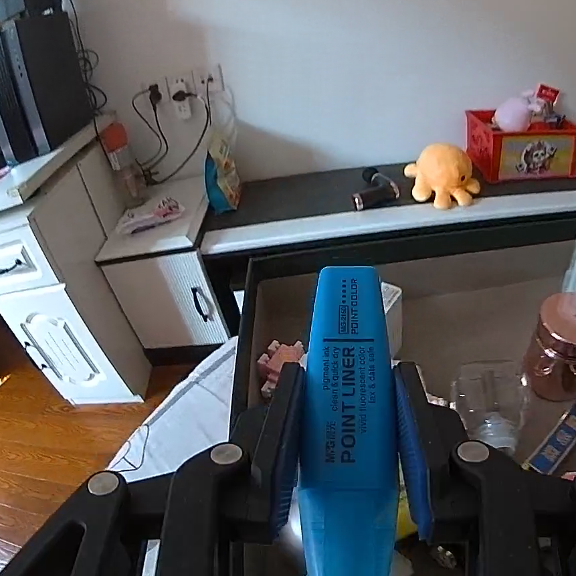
Prompt: A person stands in front of the camera, facing it. Which of their hands, left or right, is farther from the red crate at pixel <524, 142>?
Response: right

Prompt: If the arm picks up objects in order from the left of the image to the right, which does it grab first, the computer at pixel <19, 96> or the blue highlighter at pixel <350, 384>?
Response: the computer

Prompt: From the camera's view, would pushing the copper-lidded jar at pixel <565, 347> on its left side make it slide toward the computer at pixel <19, 96>?
Response: no

Prompt: Along the image's horizontal, which way should someone push the orange plush octopus at pixel <444, 177> to move it toward the blue highlighter at pixel <350, 384>, left or right?
Response: left

Prompt: Scanning this image left to right, as in English, would you reach the orange plush octopus at pixel <444, 177> before or after the centre?
Response: after

Prompt: Moving your eyes upward from the bottom of the picture, which do you hit first: the orange plush octopus at pixel <444, 177> or the blue highlighter at pixel <350, 384>?
Response: the blue highlighter

